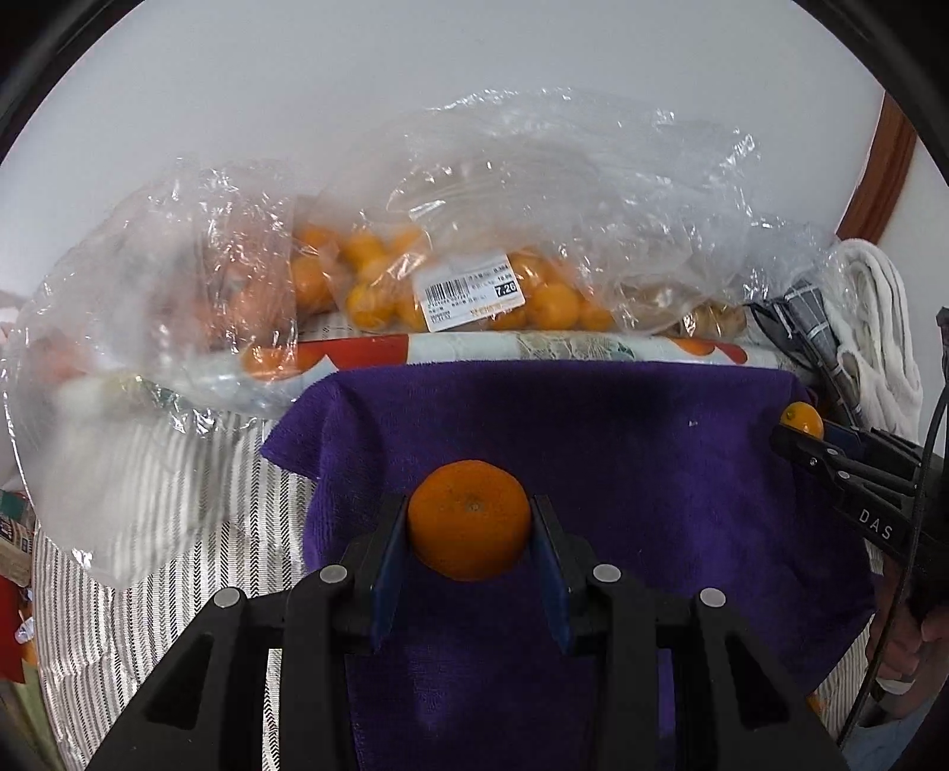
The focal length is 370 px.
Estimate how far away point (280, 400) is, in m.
0.152
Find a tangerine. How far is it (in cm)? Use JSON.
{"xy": [469, 519], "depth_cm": 10.1}
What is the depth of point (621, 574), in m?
0.072
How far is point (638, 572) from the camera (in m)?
0.145
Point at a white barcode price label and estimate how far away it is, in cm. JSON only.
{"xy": [472, 292], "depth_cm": 19.9}
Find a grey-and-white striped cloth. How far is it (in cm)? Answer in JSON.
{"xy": [232, 561], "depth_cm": 12.9}
